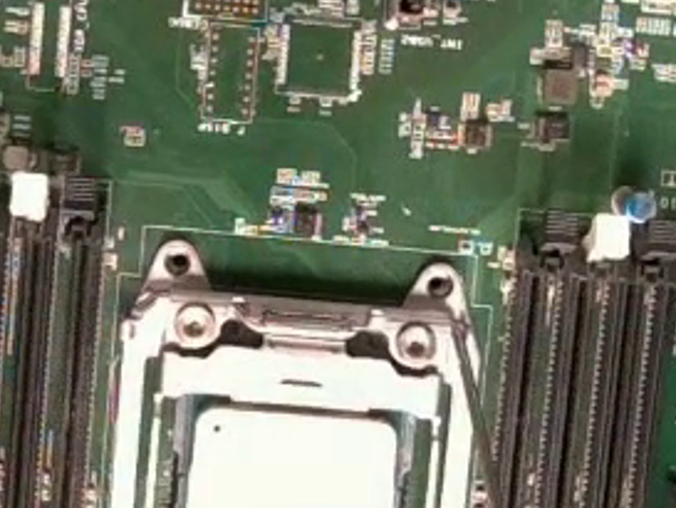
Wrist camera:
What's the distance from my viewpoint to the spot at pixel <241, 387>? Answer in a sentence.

It's about 20 centimeters away.

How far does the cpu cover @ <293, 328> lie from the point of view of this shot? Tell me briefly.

Depth: 20 centimeters.

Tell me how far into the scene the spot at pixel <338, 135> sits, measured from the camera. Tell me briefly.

Looks like 21 centimeters.

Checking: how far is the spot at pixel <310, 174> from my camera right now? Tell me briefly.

About 21 centimeters from the camera.

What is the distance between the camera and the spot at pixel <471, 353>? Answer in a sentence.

The spot at pixel <471, 353> sits about 21 centimeters away.

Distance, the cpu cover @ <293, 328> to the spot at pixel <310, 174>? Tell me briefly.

roughly 3 centimeters

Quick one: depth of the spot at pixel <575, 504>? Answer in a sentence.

The camera is 22 centimeters from the spot at pixel <575, 504>.

